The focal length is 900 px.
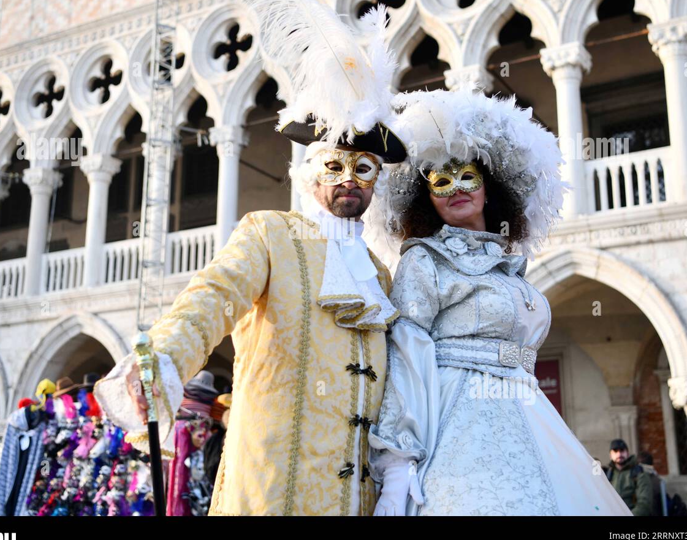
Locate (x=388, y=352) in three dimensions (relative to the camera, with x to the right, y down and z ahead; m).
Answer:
(0.12, 0.23, 2.48)

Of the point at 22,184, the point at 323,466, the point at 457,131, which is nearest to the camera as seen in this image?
the point at 323,466

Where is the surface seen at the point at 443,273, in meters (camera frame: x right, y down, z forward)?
(0.28, 0.01, 2.55)

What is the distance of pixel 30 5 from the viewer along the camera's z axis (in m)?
13.1

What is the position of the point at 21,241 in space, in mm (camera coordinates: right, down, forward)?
(-5478, -480, 15155)

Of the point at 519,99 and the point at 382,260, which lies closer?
the point at 382,260

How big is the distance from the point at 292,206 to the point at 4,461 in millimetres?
4116

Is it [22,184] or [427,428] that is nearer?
[427,428]

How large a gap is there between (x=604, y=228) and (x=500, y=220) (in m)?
6.00

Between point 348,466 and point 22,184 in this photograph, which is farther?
point 22,184

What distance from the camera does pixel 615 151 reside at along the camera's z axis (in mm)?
10162

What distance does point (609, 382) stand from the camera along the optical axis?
412 inches

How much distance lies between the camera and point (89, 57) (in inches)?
483

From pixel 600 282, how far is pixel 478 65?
259 centimetres

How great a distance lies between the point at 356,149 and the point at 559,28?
727 centimetres

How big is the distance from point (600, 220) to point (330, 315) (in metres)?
6.67

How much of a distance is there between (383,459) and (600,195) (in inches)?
277

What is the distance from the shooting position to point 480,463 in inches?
87.3

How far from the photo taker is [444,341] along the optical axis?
8.17 feet

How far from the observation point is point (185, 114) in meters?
11.6

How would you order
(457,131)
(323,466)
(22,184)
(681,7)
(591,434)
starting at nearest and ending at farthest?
(323,466), (457,131), (681,7), (591,434), (22,184)

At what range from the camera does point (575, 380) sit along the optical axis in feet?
35.1

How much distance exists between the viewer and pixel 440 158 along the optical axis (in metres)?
2.70
